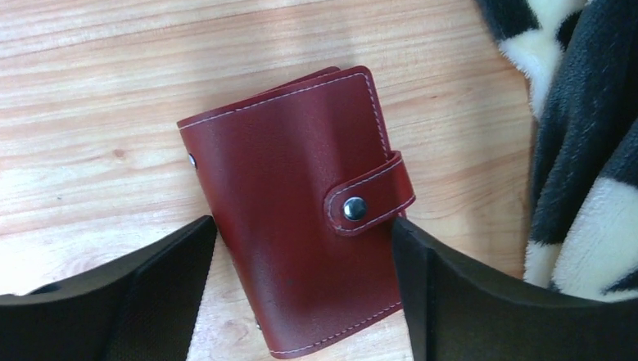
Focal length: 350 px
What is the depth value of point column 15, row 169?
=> 14.1 cm
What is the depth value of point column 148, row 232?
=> 15.0 cm
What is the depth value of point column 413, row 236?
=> 11.7 cm
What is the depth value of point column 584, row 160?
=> 14.1 cm
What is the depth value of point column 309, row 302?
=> 13.6 cm
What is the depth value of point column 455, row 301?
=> 8.1 cm
